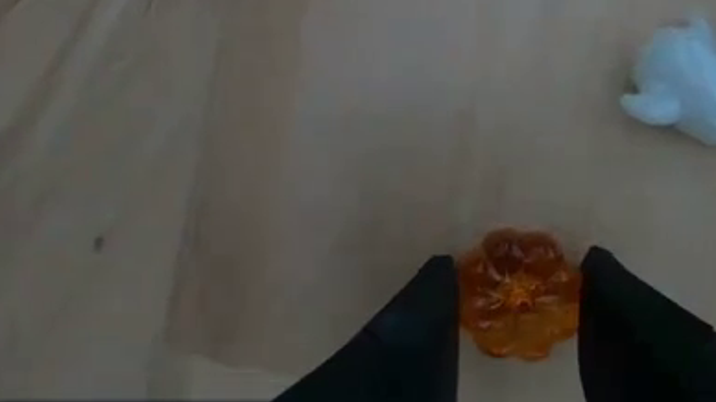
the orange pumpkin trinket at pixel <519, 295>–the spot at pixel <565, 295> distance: 0.8 centimetres.
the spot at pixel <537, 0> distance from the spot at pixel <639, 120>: 2.9 centimetres.
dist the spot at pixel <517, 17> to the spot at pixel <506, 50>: 0.7 centimetres.
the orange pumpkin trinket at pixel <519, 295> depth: 9.6 centimetres.
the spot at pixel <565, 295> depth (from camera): 9.5 centimetres.
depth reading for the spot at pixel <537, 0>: 10.7 centimetres.
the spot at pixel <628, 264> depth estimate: 10.8 centimetres.
